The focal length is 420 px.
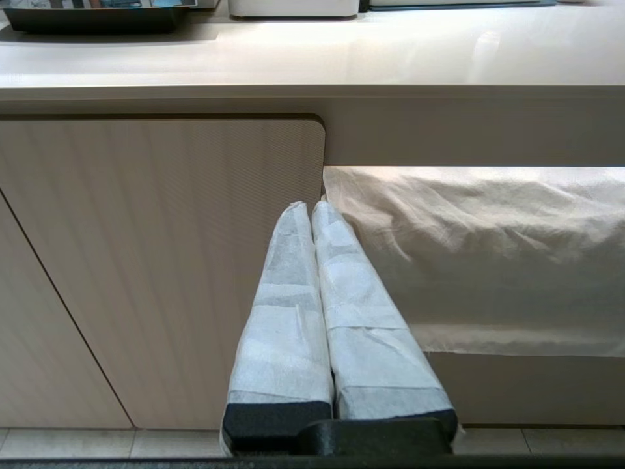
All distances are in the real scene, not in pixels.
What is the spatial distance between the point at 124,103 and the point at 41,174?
0.15m

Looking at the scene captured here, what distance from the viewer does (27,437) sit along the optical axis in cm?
101.8

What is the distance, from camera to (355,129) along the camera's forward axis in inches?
19.65

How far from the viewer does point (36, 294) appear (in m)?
0.66

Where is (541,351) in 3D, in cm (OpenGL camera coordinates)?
(43.3, -22.2, -83.5)

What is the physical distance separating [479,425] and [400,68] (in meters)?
0.97

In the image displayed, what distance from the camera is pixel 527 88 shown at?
0.47 m

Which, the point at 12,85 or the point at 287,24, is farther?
the point at 287,24

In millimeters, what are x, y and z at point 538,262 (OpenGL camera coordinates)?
(416, -53, -817)

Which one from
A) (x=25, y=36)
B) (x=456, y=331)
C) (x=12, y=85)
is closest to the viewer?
(x=12, y=85)

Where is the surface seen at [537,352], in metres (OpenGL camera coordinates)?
(0.424, -0.223, -0.835)

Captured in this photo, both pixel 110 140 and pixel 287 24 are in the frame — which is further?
pixel 287 24

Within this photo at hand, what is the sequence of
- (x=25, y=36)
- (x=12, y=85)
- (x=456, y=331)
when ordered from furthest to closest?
1. (x=456, y=331)
2. (x=25, y=36)
3. (x=12, y=85)

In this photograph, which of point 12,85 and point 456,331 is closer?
point 12,85

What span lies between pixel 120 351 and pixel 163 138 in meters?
0.49

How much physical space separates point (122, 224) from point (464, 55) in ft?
1.60

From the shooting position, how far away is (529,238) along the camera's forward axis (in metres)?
0.81

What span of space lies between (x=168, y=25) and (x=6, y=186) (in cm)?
30.0

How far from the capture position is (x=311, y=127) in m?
0.48

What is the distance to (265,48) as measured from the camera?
530 mm

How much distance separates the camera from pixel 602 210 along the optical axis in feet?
2.71

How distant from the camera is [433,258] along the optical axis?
0.81m

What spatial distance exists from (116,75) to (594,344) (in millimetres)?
931
